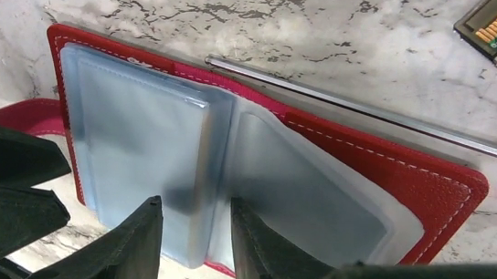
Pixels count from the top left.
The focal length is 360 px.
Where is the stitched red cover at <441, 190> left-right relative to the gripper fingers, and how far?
The side-to-side move that centers the gripper on the stitched red cover at <441, 190> is 7.3cm to the right.
